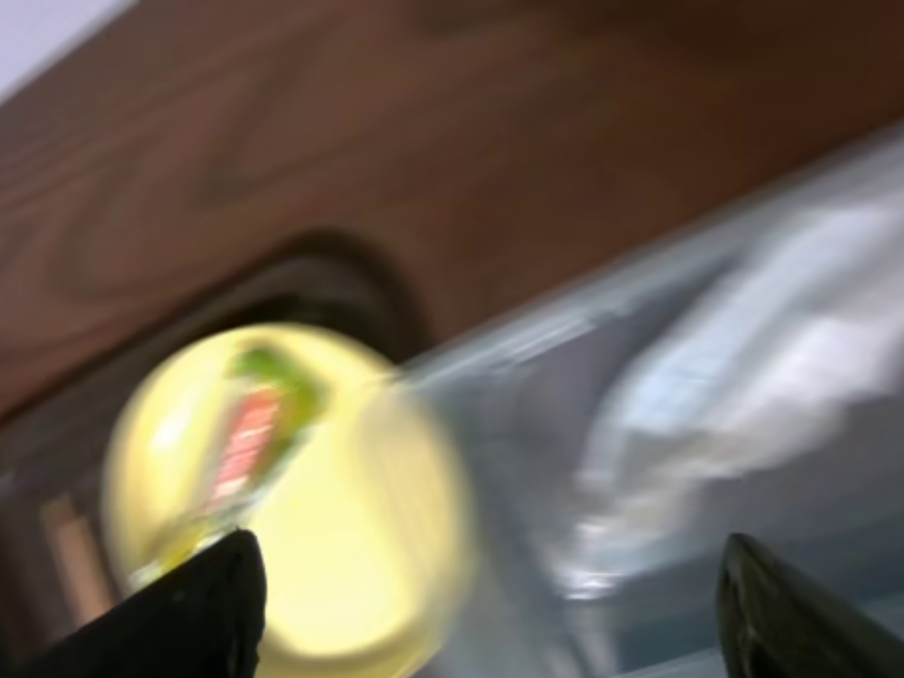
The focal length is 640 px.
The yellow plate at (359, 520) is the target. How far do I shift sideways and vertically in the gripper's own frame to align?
left 6.1 cm, down 13.2 cm
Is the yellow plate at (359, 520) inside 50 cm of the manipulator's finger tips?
yes
